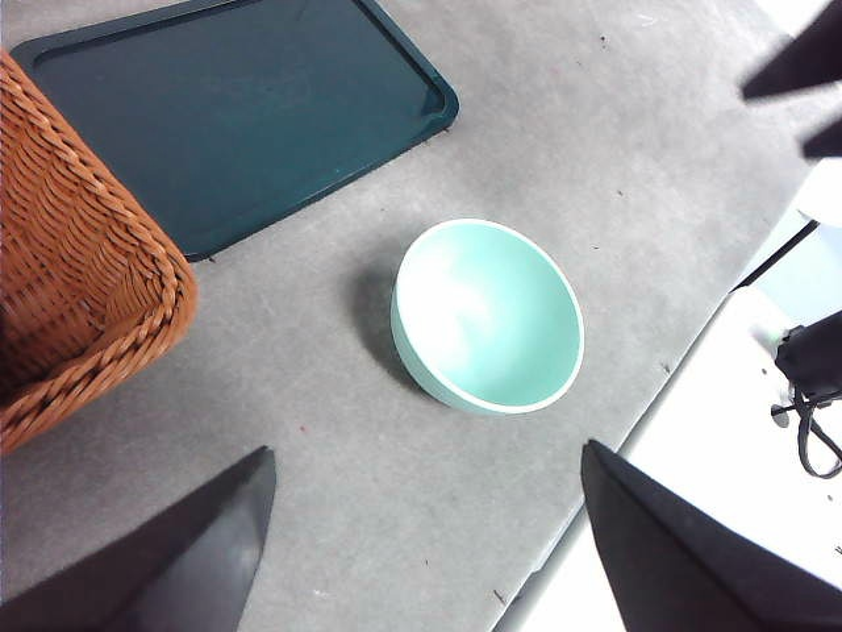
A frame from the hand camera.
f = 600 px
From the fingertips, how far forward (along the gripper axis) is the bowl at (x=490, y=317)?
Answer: 27.4 cm
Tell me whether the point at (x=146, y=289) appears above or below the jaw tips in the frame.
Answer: above
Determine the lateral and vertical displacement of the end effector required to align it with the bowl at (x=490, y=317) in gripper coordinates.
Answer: right: 3.9 cm, then down: 7.1 cm
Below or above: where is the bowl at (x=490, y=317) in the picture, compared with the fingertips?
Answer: above
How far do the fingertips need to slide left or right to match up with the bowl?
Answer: right: 3.9 cm
